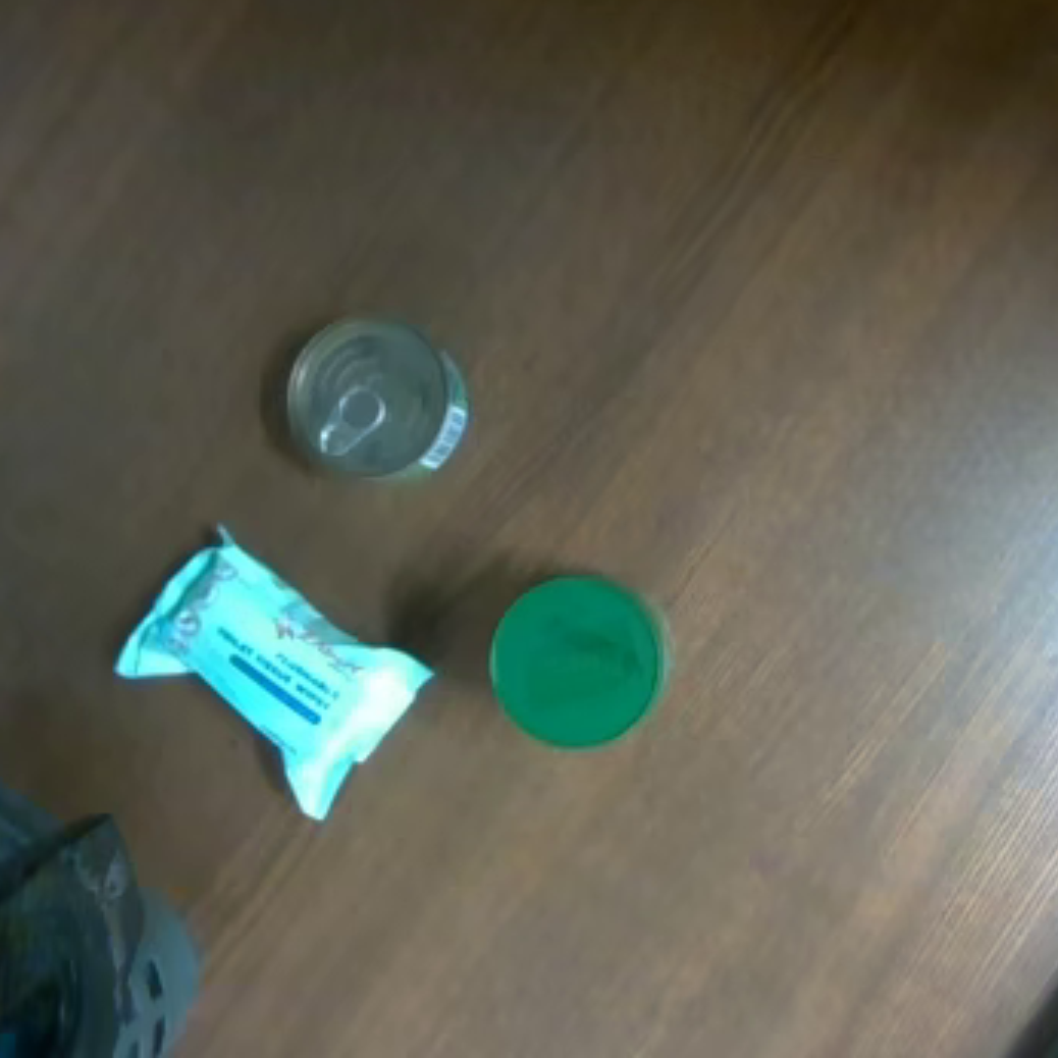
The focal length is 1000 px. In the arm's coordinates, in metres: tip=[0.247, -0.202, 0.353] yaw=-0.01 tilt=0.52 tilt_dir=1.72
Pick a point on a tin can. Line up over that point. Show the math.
Tin can: pixel (377, 395)
Where the gripper would land: (713, 649)
Offset right in the picture ≈ -0.151 m
Offset up in the picture ≈ 0.112 m
Picture right, in the arm's axes = (cos(yaw), sin(yaw)) = (cos(-0.01), sin(-0.01)) = (1.000, -0.010)
Picture up, in the arm's axes = (-sin(yaw), cos(yaw)) = (0.010, 1.000)
Move = offset right × picture right + offset up × picture up = -0.151 × (1.000, -0.010) + 0.112 × (0.010, 1.000) = (-0.150, 0.114) m
Goal = tip + move = (0.247, -0.202) + (-0.150, 0.114) = (0.097, -0.088) m
Length of the move = √((-0.150)² + 0.114²) = 0.188 m
Already lined up (within 0.02 m)? 0.188 ≥ 0.02, so no
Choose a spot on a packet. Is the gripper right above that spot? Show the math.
Packet: pixel (322, 689)
Where the gripper would land: (713, 649)
Offset right in the picture ≈ -0.171 m
Offset up in the picture ≈ -0.018 m
Picture right, in the arm's axes = (cos(yaw), sin(yaw)) = (cos(-0.01), sin(-0.01)) = (1.000, -0.010)
Picture up, in the arm's axes = (-sin(yaw), cos(yaw)) = (0.010, 1.000)
Move = offset right × picture right + offset up × picture up = -0.171 × (1.000, -0.010) + (-0.018) × (0.010, 1.000) = (-0.171, -0.016) m
Goal = tip + move = (0.247, -0.202) + (-0.171, -0.016) = (0.076, -0.218) m
Length of the move = √((-0.171)² + (-0.016)²) = 0.172 m
Lined up (within 0.02 m)? 0.172 ≥ 0.02, so no
